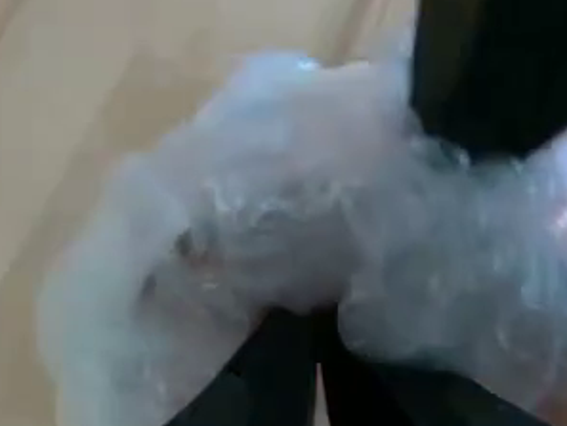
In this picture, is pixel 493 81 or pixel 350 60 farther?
pixel 350 60

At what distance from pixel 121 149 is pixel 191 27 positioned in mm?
44

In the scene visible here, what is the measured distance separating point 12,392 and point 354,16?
0.155 meters

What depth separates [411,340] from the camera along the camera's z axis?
82 millimetres

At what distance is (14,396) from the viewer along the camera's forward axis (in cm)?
17.6

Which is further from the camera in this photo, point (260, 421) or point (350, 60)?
point (350, 60)

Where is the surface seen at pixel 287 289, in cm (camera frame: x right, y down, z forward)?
(0.1, 1.2, 9.3)

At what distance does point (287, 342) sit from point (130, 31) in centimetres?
13.9

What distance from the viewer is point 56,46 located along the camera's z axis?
0.613 feet

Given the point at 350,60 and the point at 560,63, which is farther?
the point at 350,60

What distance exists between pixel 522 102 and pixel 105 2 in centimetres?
16.2

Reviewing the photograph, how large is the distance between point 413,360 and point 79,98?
145 mm

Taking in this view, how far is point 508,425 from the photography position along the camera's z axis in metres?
0.061

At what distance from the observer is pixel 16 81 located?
18.4 cm

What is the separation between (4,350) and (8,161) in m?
0.055

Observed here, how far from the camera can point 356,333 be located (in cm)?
8.3

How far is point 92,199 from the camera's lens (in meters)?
0.184

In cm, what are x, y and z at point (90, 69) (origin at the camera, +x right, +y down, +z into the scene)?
(-5.9, -4.4, 18.8)

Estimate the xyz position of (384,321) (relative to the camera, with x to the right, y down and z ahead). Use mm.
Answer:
(13, 15, 83)

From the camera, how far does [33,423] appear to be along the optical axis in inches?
6.94

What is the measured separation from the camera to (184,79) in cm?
19.2
